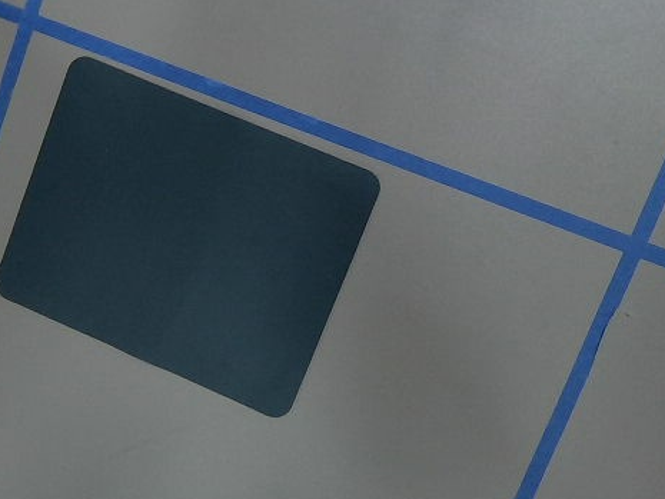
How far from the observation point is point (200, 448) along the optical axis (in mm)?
424

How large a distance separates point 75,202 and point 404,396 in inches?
9.42

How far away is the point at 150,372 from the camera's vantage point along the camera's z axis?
1.384 feet

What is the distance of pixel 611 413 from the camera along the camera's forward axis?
398 millimetres

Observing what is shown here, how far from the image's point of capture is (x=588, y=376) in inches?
15.63

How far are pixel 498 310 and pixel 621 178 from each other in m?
0.104

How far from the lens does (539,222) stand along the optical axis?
0.390 m

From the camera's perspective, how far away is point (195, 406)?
422mm

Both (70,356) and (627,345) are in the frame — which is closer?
(627,345)

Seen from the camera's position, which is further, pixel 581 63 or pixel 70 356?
pixel 70 356

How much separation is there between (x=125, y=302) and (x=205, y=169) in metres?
0.100

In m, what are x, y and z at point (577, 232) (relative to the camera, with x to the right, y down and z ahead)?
(0.142, -0.010, 0.388)

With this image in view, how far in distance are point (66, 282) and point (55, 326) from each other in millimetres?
31

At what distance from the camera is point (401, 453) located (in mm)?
412

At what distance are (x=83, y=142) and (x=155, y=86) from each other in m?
0.058

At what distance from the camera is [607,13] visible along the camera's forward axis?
1.225ft

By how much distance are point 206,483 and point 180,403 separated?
5.4 cm

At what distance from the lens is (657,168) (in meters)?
0.381

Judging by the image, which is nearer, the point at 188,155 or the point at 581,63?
the point at 581,63

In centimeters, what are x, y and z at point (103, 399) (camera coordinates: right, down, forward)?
(-14.8, 9.7, 42.7)

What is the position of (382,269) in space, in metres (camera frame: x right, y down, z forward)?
(0.030, 0.012, 0.401)
